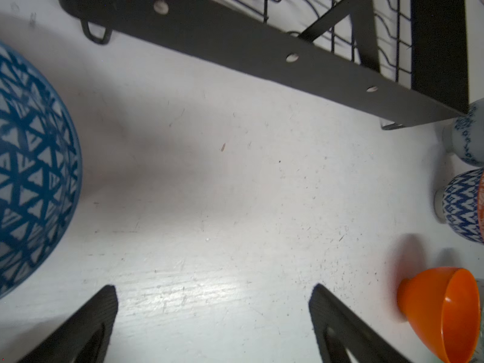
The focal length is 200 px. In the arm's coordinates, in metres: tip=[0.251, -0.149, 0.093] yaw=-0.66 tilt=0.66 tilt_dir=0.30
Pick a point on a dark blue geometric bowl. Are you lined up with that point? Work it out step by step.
Dark blue geometric bowl: pixel (2, 161)
Spot straight below the gripper: (169, 249)
Error right in the picture ≈ -0.102 m
Error up in the picture ≈ 0.061 m
Picture right, in the arm's axes = (cos(yaw), sin(yaw)) = (cos(-0.66), sin(-0.66)) = (0.790, -0.613)
Picture up, in the arm's axes = (-sin(yaw), cos(yaw)) = (0.613, 0.790)
Move = error right · picture right + error up · picture up = -0.102 · (0.790, -0.613) + 0.061 · (0.613, 0.790) = (-0.043, 0.111) m
Goal = tip + move = (0.251, -0.149) + (-0.043, 0.111) = (0.208, -0.038) m
Distance to move = √((-0.043)² + 0.111²) = 0.119 m
Lined up (within 0.02 m)? 0.119 ≥ 0.02, so no
